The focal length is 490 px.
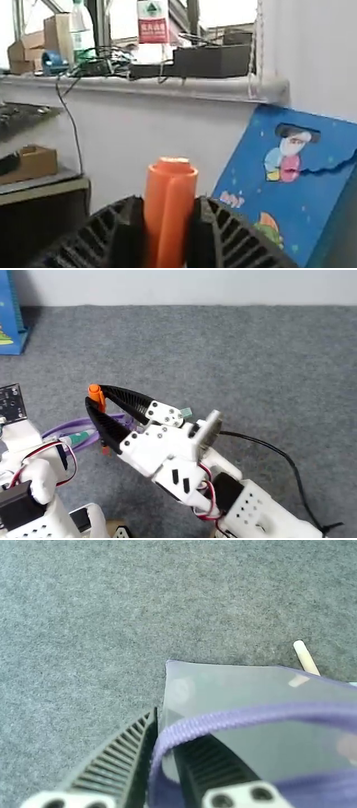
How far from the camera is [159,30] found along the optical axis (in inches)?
39.43

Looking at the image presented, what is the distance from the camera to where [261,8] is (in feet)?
2.232

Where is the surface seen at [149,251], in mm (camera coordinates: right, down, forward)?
(-7, 28, 120)

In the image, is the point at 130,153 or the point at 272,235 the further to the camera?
the point at 130,153

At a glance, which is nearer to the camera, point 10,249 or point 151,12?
point 151,12

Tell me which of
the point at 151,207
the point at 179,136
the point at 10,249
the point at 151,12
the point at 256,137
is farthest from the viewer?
the point at 10,249

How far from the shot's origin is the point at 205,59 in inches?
31.75

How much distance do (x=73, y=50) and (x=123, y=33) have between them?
201 millimetres

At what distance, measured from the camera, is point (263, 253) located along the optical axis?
10.3cm

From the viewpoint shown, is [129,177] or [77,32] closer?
[129,177]

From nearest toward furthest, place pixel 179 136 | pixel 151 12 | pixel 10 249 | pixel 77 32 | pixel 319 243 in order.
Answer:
pixel 319 243 → pixel 179 136 → pixel 151 12 → pixel 10 249 → pixel 77 32

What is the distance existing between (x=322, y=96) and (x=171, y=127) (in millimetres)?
350

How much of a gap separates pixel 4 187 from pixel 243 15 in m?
0.684

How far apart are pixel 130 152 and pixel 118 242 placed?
93.3cm

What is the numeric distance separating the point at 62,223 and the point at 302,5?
3.131ft

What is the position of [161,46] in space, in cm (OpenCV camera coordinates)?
(-3.5, -18.0, 100.9)

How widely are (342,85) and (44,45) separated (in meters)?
1.191

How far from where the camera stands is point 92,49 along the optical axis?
54.61 inches

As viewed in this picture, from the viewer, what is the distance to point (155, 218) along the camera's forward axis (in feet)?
0.392

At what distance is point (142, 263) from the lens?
121 mm

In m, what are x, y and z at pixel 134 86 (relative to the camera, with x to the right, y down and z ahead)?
(-0.087, -0.093, 0.972)

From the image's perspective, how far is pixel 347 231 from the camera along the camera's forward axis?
23.47 inches

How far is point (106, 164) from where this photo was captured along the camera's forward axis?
3.767 feet
